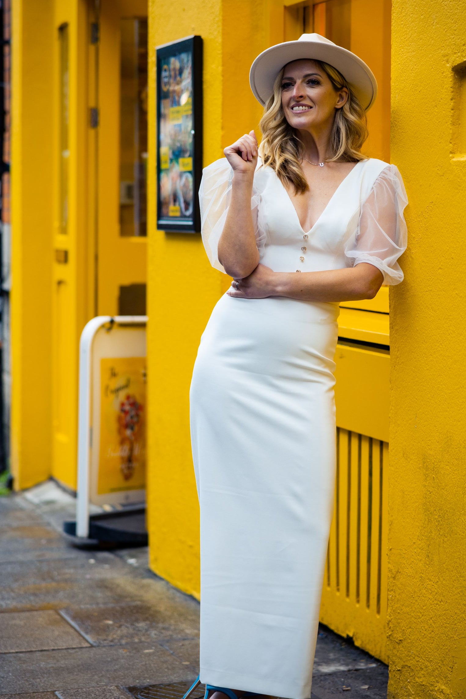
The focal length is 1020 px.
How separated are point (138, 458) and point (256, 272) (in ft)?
8.97

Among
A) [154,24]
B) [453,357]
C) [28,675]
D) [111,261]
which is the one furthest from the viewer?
[111,261]

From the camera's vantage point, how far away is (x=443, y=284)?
3125mm

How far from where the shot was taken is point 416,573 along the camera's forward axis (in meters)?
3.31

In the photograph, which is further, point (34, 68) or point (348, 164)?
point (34, 68)

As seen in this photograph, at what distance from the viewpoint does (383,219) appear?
3.16 m

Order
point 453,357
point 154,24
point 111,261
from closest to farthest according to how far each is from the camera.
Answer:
1. point 453,357
2. point 154,24
3. point 111,261

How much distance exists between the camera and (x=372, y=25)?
394cm

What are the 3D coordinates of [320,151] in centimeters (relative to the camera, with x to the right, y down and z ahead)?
(28, -64, 329)

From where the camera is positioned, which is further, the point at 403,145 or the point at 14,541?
the point at 14,541

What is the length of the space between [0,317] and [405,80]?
176 inches

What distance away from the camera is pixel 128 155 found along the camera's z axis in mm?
6518

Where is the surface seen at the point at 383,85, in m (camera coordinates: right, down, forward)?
(0.59, -1.03, 3.98)

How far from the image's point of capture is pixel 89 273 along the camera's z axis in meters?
6.43

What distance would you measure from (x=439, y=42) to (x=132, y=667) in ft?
8.10

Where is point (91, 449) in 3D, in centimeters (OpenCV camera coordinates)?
(-75, 53, 544)

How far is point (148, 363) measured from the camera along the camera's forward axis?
16.8ft

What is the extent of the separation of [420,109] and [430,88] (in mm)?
74

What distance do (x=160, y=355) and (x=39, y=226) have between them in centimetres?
227

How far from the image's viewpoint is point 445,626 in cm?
318

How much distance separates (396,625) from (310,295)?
1163 mm

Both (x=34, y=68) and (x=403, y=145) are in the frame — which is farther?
(x=34, y=68)

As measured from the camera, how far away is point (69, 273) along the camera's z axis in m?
6.53
